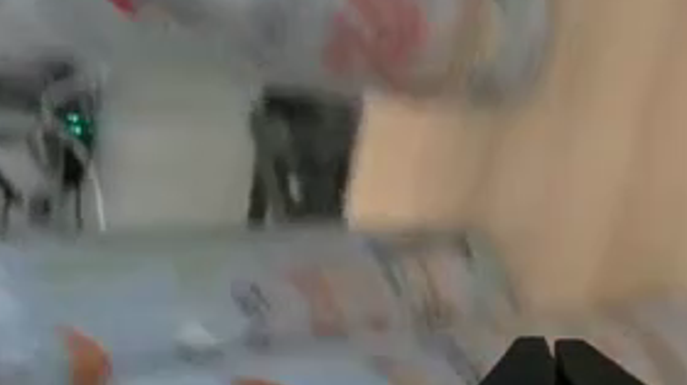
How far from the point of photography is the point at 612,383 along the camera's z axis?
85 millimetres

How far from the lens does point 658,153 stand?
0.674 feet

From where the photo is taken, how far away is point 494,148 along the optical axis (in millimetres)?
251

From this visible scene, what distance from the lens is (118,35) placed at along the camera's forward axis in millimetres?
163

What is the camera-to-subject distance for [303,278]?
0.20m

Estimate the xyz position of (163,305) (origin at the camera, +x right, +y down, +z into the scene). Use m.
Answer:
(-0.037, 0.024, 0.177)

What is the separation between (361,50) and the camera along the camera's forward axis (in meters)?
0.20

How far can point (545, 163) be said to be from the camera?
23.5 cm

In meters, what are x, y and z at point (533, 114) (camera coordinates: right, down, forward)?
(0.059, -0.024, 0.240)

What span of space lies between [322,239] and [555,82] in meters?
0.09

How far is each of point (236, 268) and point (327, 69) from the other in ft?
0.17

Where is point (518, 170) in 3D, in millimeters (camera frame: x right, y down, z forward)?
(55, -7, 243)

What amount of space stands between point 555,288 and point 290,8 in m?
0.11

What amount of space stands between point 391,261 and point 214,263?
0.05m

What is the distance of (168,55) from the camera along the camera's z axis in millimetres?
171

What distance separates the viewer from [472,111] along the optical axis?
259mm

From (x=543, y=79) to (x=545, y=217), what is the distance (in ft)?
0.14
